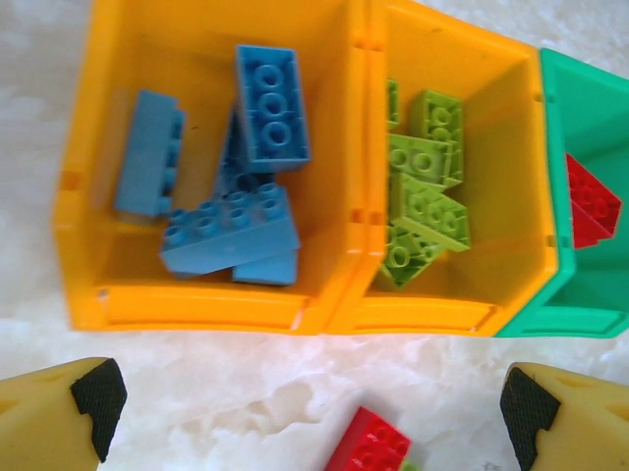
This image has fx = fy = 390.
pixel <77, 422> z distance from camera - 7.8 centimeters
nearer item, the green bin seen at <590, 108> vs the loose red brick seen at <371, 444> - the loose red brick
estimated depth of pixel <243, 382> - 22.1 centimeters
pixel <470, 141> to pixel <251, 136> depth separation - 7.5 centimeters
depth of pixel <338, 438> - 23.6 centimeters
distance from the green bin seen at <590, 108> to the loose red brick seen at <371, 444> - 28.4 centimeters
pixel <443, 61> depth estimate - 23.9 centimeters
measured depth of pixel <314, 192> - 20.5 centimeters
